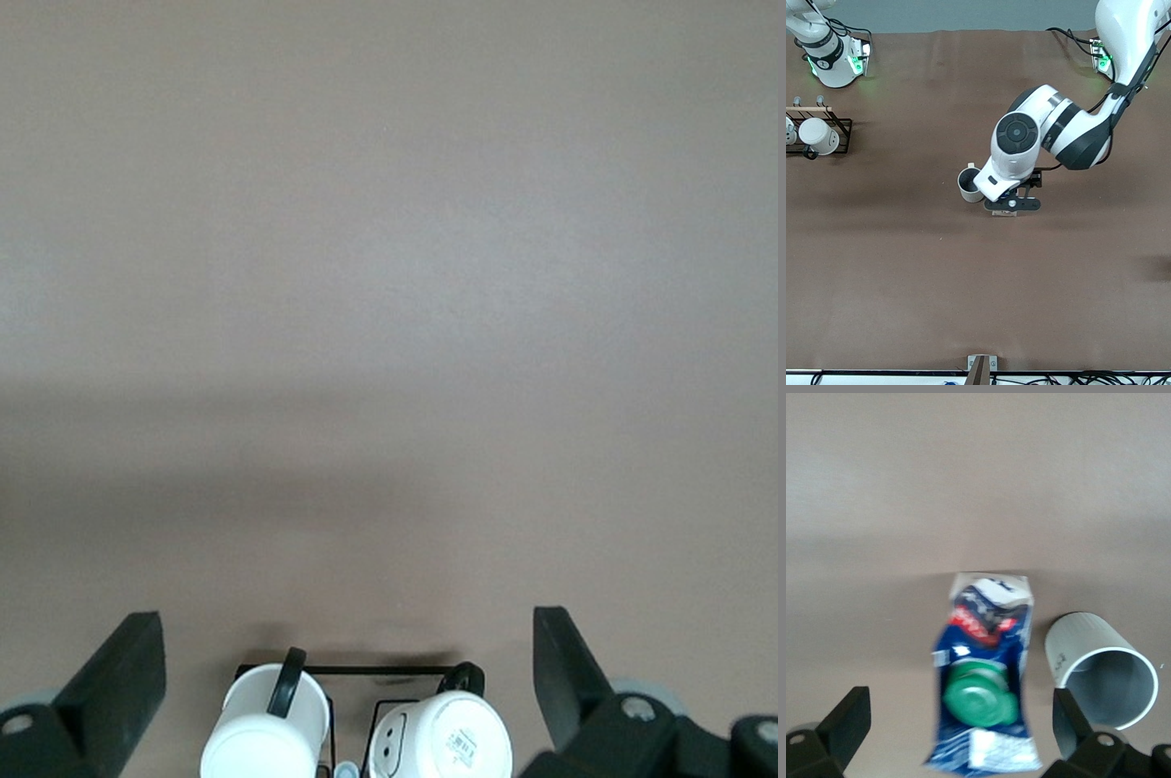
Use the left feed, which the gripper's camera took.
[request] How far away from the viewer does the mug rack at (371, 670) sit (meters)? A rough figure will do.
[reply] 0.62
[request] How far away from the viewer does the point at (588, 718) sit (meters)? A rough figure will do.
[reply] 0.11
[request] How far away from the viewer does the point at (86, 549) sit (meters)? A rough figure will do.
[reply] 0.61
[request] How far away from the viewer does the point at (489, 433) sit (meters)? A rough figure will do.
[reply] 0.60
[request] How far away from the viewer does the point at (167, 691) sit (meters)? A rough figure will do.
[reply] 0.62
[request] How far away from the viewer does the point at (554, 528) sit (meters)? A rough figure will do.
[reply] 0.61
